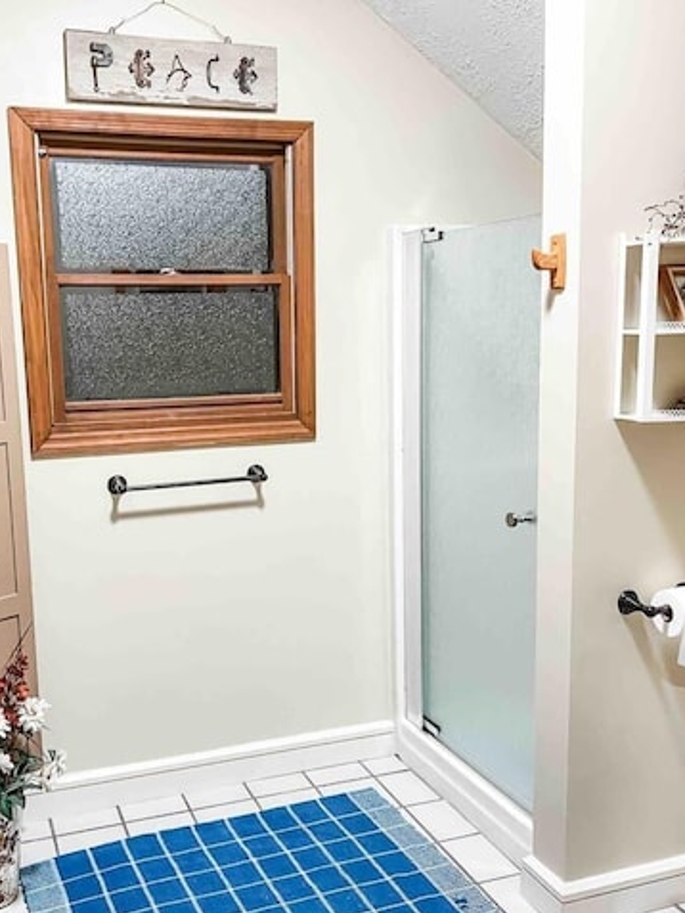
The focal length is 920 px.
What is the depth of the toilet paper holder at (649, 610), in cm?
200.4
